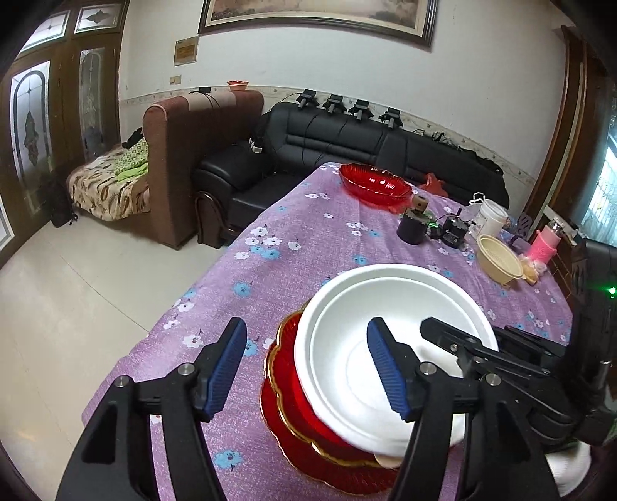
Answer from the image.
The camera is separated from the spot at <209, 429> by 15.8 cm.
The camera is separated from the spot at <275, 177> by 146.3 cm.
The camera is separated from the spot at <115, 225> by 145.1 cm.
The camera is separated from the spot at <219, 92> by 110.7 cm.
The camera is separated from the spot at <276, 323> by 26.6 cm.
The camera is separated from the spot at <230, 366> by 8.9 cm.
